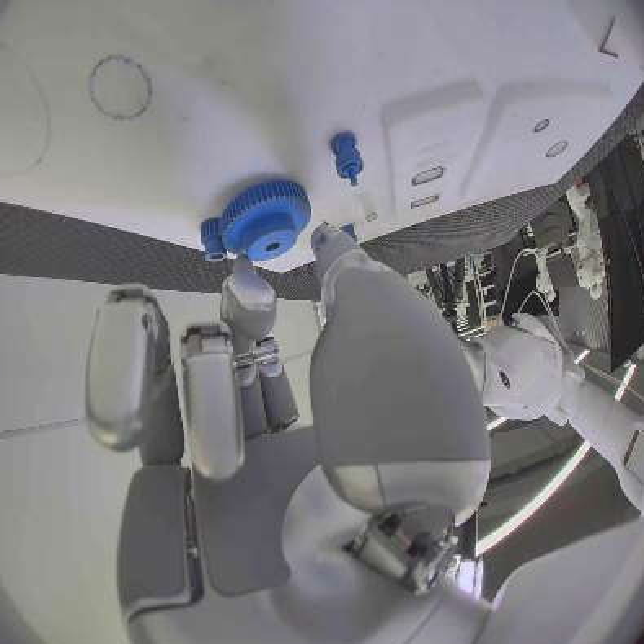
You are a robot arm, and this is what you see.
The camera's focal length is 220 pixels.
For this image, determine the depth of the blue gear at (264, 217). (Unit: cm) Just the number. 12.4
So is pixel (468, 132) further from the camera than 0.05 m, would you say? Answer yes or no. Yes.
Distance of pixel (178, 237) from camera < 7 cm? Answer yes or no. No.
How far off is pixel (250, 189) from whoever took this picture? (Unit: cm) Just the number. 11.6
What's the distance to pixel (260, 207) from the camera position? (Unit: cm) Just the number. 11.8
